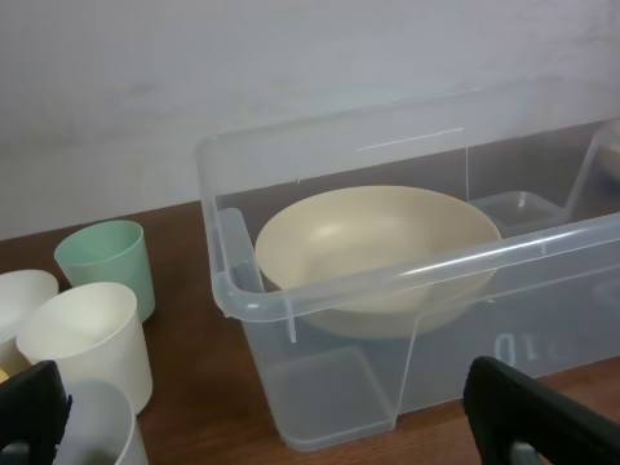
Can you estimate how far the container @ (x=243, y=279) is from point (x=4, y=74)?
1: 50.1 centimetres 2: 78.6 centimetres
1
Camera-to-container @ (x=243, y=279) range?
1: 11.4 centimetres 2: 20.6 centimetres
2
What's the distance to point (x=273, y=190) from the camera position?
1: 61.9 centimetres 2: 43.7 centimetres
2
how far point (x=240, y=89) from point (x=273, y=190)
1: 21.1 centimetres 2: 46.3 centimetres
1
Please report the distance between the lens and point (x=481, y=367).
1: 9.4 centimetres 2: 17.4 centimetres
1
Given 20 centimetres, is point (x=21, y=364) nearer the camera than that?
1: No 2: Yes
1
